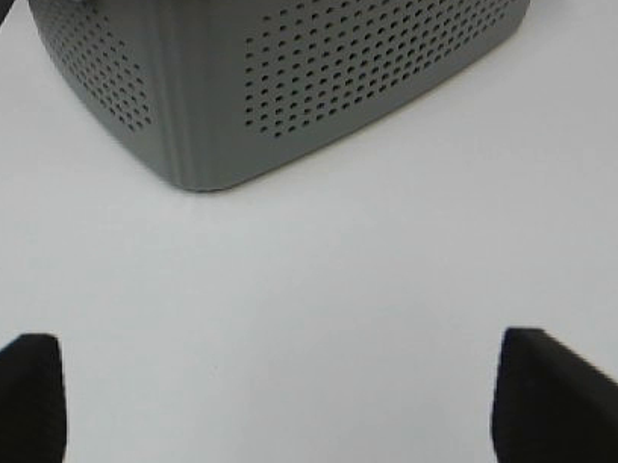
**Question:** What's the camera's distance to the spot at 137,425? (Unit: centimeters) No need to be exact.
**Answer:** Roughly 38 cm from the viewpoint.

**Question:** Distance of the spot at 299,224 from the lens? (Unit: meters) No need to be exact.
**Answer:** 0.46 m.

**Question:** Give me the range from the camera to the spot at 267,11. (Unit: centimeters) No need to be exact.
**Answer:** 37 cm or so.

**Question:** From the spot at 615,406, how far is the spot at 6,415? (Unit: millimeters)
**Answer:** Close to 76 mm.

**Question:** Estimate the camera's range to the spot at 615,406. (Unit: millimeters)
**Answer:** Looks like 96 mm.

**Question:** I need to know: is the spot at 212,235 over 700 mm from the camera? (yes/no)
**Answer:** no

